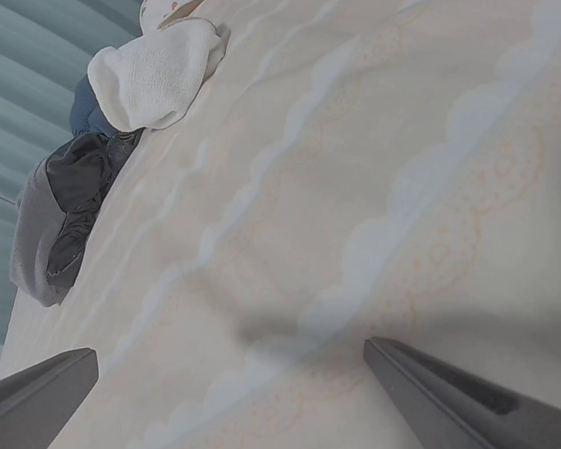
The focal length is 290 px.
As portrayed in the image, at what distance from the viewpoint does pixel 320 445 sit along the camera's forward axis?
83mm

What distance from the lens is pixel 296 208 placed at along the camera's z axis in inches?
5.03

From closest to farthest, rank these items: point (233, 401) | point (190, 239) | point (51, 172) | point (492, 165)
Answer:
point (492, 165) < point (233, 401) < point (190, 239) < point (51, 172)

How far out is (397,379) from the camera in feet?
0.25

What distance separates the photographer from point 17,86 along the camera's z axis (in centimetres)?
100.2

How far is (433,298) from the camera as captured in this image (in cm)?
8.3

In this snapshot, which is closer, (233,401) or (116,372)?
(233,401)

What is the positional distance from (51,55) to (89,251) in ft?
4.46

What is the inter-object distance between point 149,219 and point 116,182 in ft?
0.67

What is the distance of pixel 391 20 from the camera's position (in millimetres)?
124

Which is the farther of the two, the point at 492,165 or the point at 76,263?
the point at 76,263

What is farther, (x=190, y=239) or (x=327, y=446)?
(x=190, y=239)

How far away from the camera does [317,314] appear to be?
0.10 m

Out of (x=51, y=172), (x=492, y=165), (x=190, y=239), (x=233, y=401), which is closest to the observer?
(x=492, y=165)

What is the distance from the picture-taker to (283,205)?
5.26 inches

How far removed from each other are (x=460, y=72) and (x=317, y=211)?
0.251 ft

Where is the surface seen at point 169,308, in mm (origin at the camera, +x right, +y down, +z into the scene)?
(-65, 51, 165)

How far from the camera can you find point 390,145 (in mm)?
107

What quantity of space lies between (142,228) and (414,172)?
218mm

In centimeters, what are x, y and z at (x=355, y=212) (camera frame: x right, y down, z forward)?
(2.7, -0.4, 10.8)

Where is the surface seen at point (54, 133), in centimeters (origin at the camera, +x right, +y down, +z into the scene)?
(-118.7, -47.7, 123.4)

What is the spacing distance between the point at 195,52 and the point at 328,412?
0.30 meters

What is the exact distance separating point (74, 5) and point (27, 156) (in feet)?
2.78
